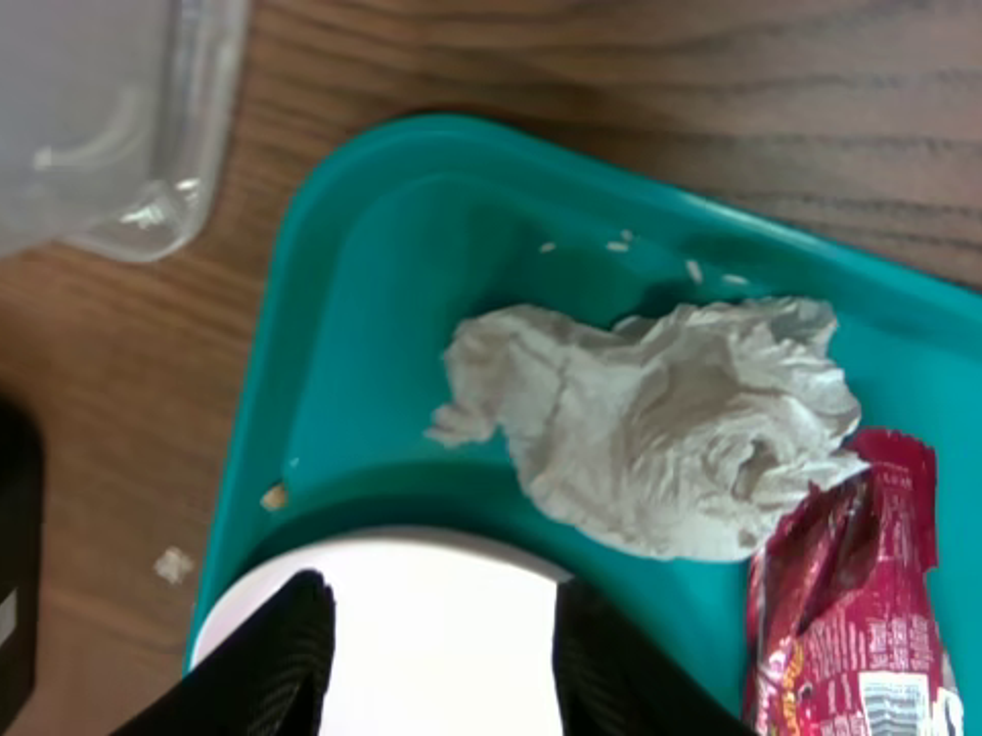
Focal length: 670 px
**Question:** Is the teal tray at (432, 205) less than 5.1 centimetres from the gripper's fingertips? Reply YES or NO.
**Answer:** NO

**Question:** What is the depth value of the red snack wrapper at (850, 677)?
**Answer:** I'd estimate 18.5 centimetres.

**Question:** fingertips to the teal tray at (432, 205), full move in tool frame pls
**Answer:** Move 0.3 centimetres left, 3.3 centimetres up and 11.0 centimetres forward.

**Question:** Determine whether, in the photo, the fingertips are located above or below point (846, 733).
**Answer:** In the photo, the fingertips are above point (846, 733).

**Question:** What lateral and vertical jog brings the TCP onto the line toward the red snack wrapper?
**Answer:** Roughly 11.4 centimetres right and 8.7 centimetres down.

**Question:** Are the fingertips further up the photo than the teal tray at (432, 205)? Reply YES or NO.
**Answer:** NO.

